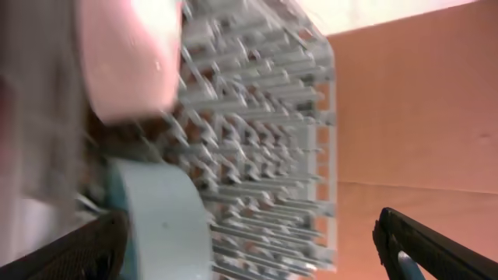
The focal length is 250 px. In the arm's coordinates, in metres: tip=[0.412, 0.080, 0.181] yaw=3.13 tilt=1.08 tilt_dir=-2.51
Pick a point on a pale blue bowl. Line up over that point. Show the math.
Pale blue bowl: at (163, 225)
Spot straight below the gripper: (138, 213)
Offset right in the picture ≈ 0.014 m
Offset up in the picture ≈ -0.008 m
Picture right, in the arm's axes = (cos(yaw), sin(yaw)) = (cos(3.13), sin(3.13)) = (-1.000, 0.012)
Picture up, in the arm's axes = (-sin(yaw), cos(yaw)) = (-0.012, -1.000)
Move = offset right × picture right + offset up × picture up = 0.014 × (-1.000, 0.012) + (-0.008) × (-0.012, -1.000) = (-0.014, 0.008) m
Goal = tip + move = (0.412, 0.080) + (-0.014, 0.008) = (0.398, 0.088) m
Distance to move = √((-0.014)² + 0.008²) = 0.016 m
Already lined up (within 0.02 m)? 0.016 < 0.02, so yes
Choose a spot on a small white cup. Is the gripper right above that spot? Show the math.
Small white cup: at (124, 54)
Spot straight below the gripper: (138, 213)
Offset right in the picture ≈ -0.010 m
Offset up in the picture ≈ 0.087 m
Picture right, in the arm's axes = (cos(yaw), sin(yaw)) = (cos(3.13), sin(3.13)) = (-1.000, 0.012)
Picture up, in the arm's axes = (-sin(yaw), cos(yaw)) = (-0.012, -1.000)
Move = offset right × picture right + offset up × picture up = -0.010 × (-1.000, 0.012) + 0.087 × (-0.012, -1.000) = (0.009, -0.087) m
Goal = tip + move = (0.412, 0.080) + (0.009, -0.087) = (0.421, -0.007) m
Distance to move = √(0.009² + (-0.087)²) = 0.087 m
Lined up (within 0.02 m)? 0.087 ≥ 0.02, so no
